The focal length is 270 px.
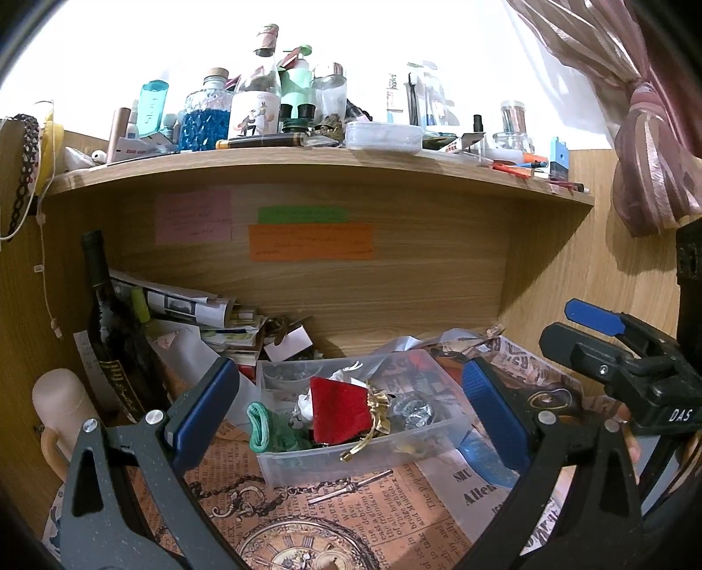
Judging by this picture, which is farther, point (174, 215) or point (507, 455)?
point (174, 215)

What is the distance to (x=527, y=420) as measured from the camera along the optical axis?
6.2cm

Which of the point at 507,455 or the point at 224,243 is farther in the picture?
the point at 224,243

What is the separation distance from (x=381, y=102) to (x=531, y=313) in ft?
1.63

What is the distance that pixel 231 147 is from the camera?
193 mm

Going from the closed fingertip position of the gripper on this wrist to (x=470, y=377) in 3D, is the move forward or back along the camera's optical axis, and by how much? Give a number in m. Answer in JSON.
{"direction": "back", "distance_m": 0.031}

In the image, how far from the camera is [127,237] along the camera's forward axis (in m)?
0.36

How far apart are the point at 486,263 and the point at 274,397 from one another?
487mm

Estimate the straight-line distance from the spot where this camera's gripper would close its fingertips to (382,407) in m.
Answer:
0.18

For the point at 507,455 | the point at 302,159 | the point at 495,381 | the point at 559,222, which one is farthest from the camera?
the point at 559,222

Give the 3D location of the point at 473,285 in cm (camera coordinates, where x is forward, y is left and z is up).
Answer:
(53.5, -26.2, -0.5)

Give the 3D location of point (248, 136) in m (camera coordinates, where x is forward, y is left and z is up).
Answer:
(0.195, 0.089, 0.127)

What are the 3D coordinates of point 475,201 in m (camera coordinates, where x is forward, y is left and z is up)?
(0.479, -0.248, 0.164)

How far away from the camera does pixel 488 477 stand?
0.761ft

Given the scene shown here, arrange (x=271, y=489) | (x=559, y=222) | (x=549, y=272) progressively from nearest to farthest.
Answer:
1. (x=271, y=489)
2. (x=559, y=222)
3. (x=549, y=272)

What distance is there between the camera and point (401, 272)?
1.619 ft

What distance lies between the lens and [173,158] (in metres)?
0.18

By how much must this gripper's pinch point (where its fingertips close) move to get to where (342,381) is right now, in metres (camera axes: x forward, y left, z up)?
(0.188, 0.011, -0.087)

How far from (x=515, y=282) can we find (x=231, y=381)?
0.58 metres

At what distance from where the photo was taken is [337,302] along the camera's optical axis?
48.4cm

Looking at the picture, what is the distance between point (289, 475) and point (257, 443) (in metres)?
0.06

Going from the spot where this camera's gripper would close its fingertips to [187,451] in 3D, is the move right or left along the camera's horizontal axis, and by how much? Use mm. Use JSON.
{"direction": "left", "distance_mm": 49}

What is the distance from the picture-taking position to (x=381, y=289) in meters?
0.49

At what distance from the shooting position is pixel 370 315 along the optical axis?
50.4cm

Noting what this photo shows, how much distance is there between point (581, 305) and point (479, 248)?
0.37 m

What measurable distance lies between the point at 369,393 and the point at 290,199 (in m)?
0.31

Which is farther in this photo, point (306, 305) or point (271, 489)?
point (306, 305)
